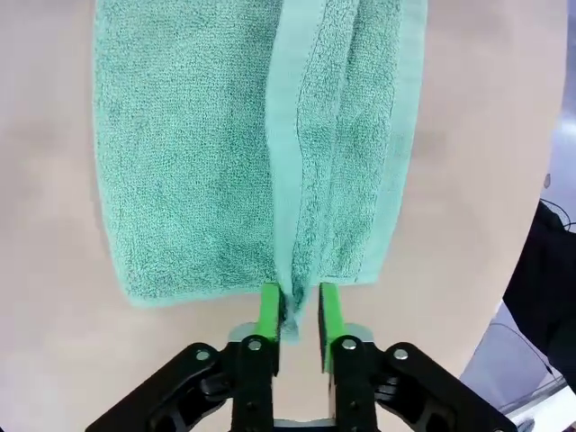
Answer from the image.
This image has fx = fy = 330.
the spot at column 455, row 220 depth value - 215 millimetres
real distance the spot at column 133, row 314 to the spot at column 121, row 330 - 20 millimetres
range delta the spot at column 313, row 331 minus the spot at column 458, row 68 - 64 millimetres
the spot at column 267, row 40 z-depth - 146 millimetres
the spot at column 313, row 331 to the spot at column 455, row 220 dist - 133 millimetres
measured depth of the spot at column 121, row 330 - 205 millimetres
spatial distance the spot at column 458, row 68 to the spot at column 154, row 282 - 231 millimetres
